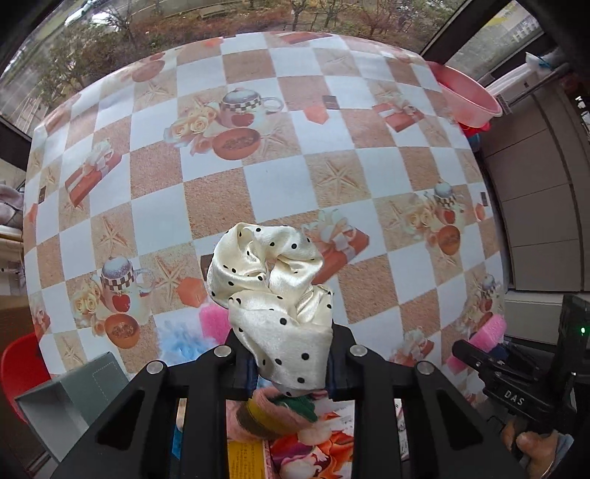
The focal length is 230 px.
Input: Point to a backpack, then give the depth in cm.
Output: I can't find the backpack in this picture.
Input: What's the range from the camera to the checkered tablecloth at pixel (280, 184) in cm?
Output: I'd say 22.7 centimeters.
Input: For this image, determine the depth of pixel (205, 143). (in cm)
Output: Somewhere near 21.8 centimeters.
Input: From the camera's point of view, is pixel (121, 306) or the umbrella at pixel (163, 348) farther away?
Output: I don't see any umbrella in this image.
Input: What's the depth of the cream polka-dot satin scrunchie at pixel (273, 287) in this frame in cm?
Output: The cream polka-dot satin scrunchie at pixel (273, 287) sits about 10.1 centimeters away.
